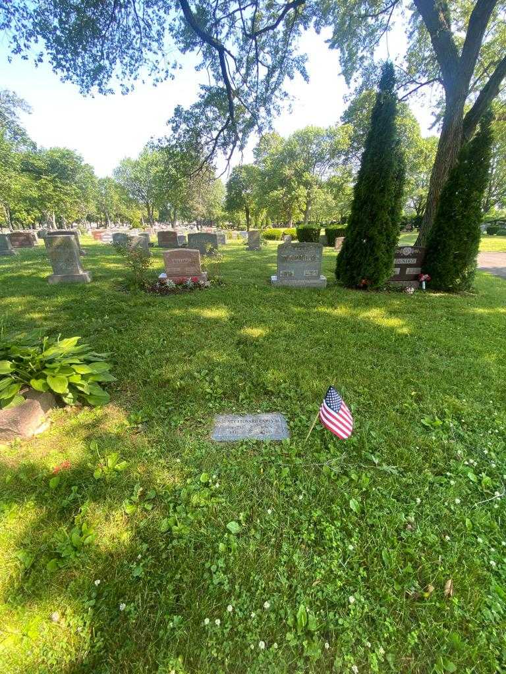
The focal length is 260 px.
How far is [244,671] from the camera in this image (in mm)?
1124

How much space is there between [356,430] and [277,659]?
1584mm

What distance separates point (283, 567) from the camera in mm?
1436

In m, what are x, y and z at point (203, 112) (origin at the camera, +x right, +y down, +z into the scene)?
(-1.79, -8.20, 9.55)

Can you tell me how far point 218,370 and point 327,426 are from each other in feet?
5.38

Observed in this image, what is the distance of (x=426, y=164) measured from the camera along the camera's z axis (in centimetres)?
1998

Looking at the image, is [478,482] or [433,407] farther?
[433,407]

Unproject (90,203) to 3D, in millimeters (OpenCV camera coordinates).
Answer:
(-27723, -22887, 44625)

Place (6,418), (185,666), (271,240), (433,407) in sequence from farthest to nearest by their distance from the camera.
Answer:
(271,240) > (433,407) > (6,418) > (185,666)

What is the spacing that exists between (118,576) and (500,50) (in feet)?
56.7

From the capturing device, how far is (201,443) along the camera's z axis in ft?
7.36

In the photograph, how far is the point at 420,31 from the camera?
374 inches

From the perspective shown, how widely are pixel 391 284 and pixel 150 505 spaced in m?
7.55

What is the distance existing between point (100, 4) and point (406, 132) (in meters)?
18.3

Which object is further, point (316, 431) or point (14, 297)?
point (14, 297)

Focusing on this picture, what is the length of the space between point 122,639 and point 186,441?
3.79ft

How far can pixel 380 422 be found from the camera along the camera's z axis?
2.44m

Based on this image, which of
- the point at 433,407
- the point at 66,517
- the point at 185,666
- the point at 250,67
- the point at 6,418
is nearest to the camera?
the point at 185,666

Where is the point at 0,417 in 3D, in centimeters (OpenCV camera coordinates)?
(-214, 68, 221)

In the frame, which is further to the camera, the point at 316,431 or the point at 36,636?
the point at 316,431

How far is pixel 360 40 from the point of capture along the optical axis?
355 inches

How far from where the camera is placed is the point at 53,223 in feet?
126

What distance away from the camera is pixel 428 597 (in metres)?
1.33
